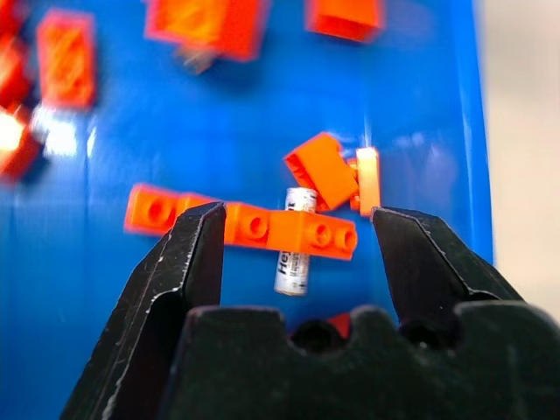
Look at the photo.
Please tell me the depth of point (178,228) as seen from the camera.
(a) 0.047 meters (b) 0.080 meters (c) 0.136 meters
(b)

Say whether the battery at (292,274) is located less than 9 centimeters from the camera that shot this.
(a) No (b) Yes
(a)

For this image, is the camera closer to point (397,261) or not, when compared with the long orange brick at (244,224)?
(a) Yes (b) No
(a)

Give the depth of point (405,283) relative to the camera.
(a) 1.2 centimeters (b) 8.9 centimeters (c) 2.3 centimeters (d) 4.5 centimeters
(b)

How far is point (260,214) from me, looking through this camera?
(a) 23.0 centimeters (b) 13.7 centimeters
(b)

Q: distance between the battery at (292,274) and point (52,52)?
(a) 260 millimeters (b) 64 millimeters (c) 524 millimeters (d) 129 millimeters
(d)

